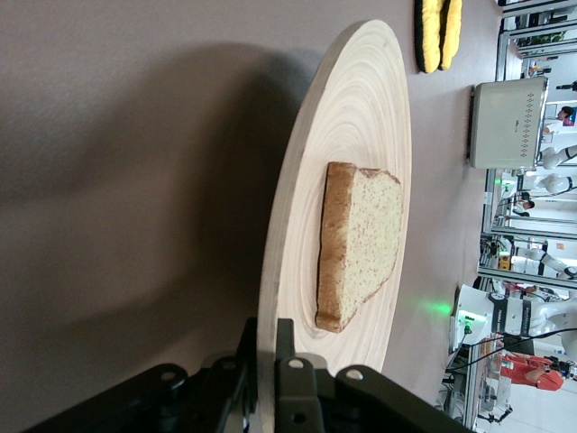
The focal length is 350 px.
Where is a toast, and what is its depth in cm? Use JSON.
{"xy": [365, 238], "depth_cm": 25.8}
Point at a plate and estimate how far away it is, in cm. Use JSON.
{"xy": [361, 107], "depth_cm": 24.9}
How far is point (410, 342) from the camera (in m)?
0.662
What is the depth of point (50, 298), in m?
0.134
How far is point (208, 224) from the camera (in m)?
0.198
